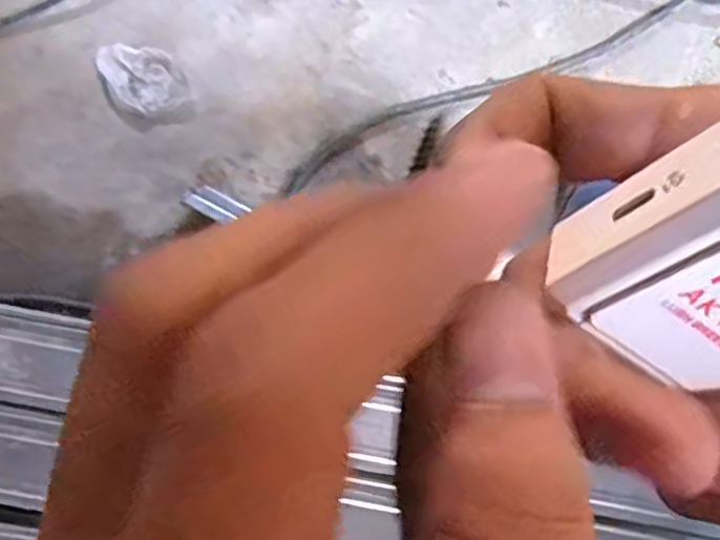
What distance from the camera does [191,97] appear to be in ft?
3.715

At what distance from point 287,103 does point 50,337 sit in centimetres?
57.8

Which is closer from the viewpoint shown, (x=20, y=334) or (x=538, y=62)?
(x=20, y=334)

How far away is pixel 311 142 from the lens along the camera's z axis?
1.133 metres

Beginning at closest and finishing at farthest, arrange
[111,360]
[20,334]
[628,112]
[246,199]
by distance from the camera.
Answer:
[111,360] → [628,112] → [20,334] → [246,199]

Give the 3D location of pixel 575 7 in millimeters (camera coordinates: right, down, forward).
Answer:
(349, -424, 1199)

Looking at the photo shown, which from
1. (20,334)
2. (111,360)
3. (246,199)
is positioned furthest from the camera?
(246,199)

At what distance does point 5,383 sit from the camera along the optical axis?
68.0 centimetres

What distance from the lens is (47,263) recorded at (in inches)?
41.36

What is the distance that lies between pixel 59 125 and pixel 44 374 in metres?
0.580

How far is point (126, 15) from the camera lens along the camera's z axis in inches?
46.64

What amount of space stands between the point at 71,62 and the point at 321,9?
0.407 m

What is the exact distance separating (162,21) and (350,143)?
1.193 feet

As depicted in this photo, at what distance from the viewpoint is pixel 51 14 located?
1.190 m

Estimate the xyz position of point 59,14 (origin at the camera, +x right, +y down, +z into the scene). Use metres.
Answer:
(-0.484, -0.411, 1.191)

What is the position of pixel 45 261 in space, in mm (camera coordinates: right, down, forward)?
(-446, -13, 1050)

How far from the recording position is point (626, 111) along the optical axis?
0.148 m

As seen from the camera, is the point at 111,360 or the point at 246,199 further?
the point at 246,199

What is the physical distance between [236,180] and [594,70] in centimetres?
59.2

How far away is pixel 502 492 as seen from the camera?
0.281 feet

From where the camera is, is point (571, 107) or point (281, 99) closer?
point (571, 107)

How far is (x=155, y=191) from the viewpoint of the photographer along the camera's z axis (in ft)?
3.585

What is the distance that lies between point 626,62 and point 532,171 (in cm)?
121.5
